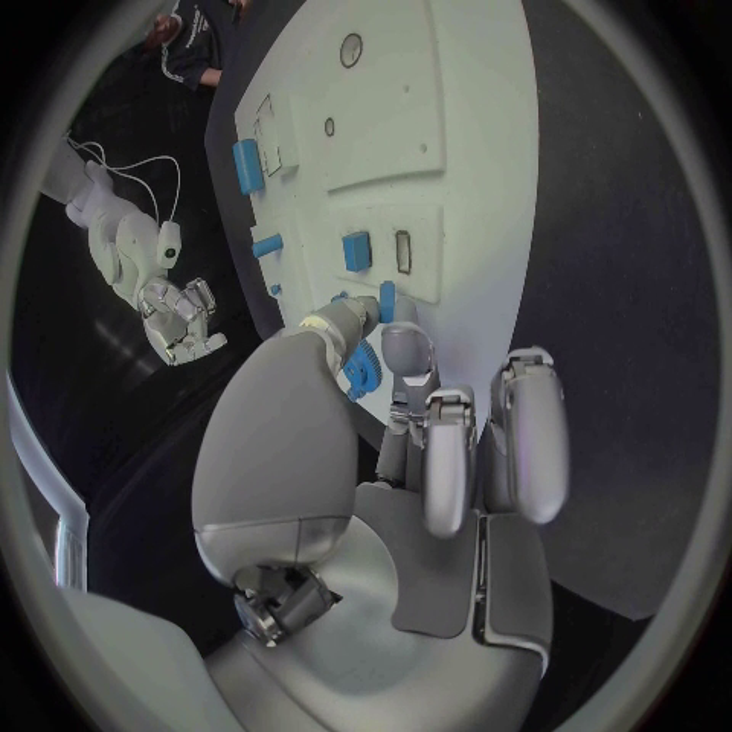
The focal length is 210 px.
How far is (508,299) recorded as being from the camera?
0.338 feet

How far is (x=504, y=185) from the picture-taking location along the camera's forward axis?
76 millimetres

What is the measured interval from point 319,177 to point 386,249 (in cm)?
9.1

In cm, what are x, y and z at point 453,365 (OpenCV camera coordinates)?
(6.6, -0.2, 15.1)

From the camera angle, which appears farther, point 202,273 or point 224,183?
point 202,273

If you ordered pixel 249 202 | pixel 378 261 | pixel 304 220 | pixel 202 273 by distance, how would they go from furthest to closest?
pixel 202 273 → pixel 249 202 → pixel 304 220 → pixel 378 261

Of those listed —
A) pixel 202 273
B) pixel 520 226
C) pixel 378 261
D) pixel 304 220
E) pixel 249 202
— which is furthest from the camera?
pixel 202 273

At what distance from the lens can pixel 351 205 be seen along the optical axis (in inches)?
5.85

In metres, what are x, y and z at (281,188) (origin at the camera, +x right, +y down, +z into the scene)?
(-0.103, -0.171, 0.199)

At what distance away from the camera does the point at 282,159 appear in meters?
0.151

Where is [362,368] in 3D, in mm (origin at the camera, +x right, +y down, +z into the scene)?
(-6, 0, 220)

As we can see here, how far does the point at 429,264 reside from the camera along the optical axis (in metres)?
0.124

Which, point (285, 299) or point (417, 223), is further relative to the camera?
point (285, 299)

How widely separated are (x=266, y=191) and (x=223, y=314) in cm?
92.8

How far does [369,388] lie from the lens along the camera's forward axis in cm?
22.6

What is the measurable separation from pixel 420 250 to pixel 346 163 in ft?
0.254

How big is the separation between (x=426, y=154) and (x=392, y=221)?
0.043m

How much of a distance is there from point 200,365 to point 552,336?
1.229m

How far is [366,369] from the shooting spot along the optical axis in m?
0.218

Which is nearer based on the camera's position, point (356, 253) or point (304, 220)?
point (356, 253)

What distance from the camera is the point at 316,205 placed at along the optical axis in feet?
0.575

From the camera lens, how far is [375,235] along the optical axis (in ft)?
0.461

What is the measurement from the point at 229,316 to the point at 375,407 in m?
1.029
